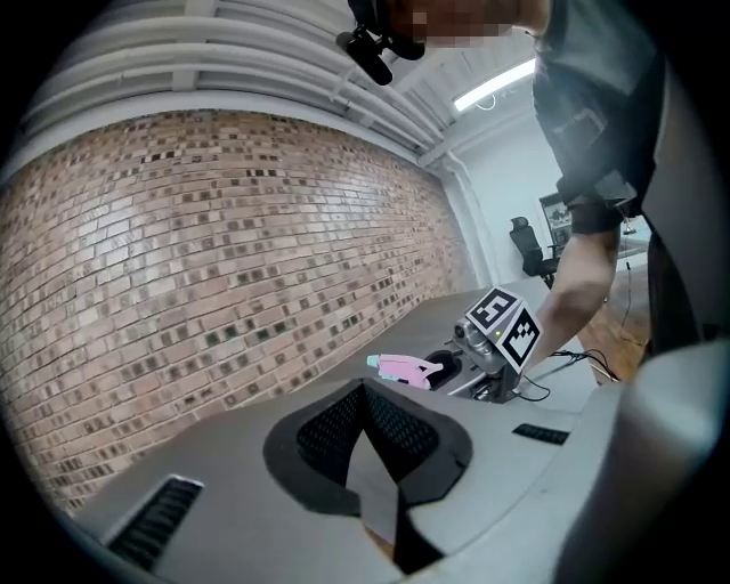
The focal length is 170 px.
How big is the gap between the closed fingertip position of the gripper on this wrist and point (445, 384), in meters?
0.129

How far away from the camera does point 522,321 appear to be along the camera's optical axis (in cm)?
15.2

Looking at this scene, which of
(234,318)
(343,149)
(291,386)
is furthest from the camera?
(343,149)

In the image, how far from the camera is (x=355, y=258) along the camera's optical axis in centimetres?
105.4

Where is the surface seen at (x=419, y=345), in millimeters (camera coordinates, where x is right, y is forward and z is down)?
(219, 653, 232)

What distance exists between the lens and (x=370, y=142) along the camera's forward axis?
1.510m

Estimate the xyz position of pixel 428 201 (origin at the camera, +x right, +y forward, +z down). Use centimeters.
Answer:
(85.2, 208.3, -115.1)

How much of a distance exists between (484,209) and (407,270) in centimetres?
211.7

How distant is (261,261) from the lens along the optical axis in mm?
697

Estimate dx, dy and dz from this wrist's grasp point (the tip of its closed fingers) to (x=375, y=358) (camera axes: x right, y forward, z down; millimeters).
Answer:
(7, 114, 44)

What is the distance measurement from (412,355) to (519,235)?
2618 millimetres

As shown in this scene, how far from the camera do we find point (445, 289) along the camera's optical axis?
1.817 metres

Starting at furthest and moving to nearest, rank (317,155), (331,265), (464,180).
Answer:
(464,180) > (317,155) > (331,265)

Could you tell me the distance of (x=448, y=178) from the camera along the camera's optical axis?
2.646 meters

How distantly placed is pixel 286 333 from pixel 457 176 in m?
3.200

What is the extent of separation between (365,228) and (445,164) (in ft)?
7.393

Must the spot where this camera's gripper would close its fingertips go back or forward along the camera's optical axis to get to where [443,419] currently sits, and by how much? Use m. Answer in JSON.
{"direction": "back", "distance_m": 0.054}

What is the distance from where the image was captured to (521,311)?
0.152 metres

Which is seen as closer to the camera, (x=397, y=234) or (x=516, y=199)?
(x=397, y=234)

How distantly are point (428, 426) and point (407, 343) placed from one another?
692mm

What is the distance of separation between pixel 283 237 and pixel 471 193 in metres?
2.890

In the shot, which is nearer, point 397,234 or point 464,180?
point 397,234

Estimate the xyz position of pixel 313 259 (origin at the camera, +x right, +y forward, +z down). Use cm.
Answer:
(-26.6, 86.6, -14.5)

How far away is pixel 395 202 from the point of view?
4.962 ft

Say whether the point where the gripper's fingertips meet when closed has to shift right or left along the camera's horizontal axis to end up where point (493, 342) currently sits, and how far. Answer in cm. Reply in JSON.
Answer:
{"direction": "right", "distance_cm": 13.2}

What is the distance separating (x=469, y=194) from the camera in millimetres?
2322
